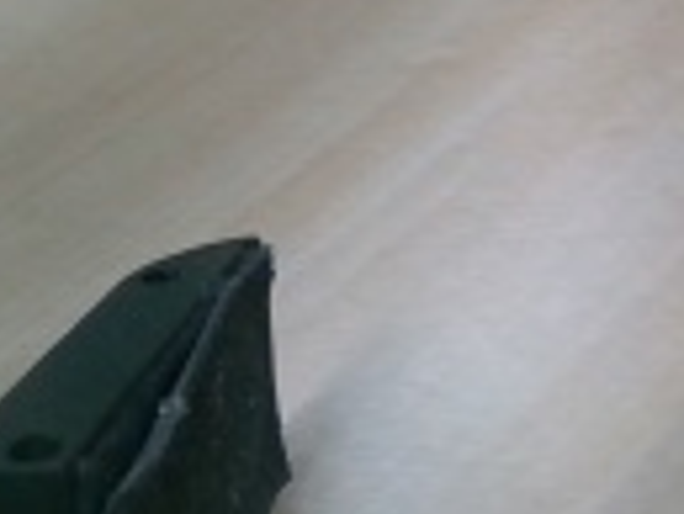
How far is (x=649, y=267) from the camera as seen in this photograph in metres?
0.127

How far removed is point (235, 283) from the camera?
92 mm

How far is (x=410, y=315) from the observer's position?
0.126 m

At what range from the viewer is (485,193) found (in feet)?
0.436

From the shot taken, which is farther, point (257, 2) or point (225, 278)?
point (257, 2)

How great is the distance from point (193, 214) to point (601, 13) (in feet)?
0.189

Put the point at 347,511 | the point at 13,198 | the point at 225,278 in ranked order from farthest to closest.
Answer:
1. the point at 13,198
2. the point at 347,511
3. the point at 225,278

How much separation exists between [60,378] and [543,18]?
0.089 meters

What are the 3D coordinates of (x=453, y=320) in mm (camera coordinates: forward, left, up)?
(125, -12, -7)

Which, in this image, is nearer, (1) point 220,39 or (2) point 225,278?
(2) point 225,278

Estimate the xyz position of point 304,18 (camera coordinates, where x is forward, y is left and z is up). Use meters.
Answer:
(0.147, 0.004, 0.030)

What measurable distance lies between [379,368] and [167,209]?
31 mm

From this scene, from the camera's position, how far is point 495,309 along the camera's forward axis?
4.94 inches

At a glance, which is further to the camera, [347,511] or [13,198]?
[13,198]

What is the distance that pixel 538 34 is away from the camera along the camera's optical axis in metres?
0.144

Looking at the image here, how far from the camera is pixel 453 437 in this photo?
0.390 ft

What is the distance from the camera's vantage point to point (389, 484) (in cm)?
11.7

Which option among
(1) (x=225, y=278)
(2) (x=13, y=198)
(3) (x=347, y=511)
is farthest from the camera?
(2) (x=13, y=198)

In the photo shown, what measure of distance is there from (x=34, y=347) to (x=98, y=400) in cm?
5.5

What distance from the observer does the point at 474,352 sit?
0.123 metres

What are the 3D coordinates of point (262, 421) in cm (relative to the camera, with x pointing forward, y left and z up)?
(10.2, 0.6, -1.4)

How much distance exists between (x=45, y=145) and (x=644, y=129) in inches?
2.75

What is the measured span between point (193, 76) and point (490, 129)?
0.119 feet
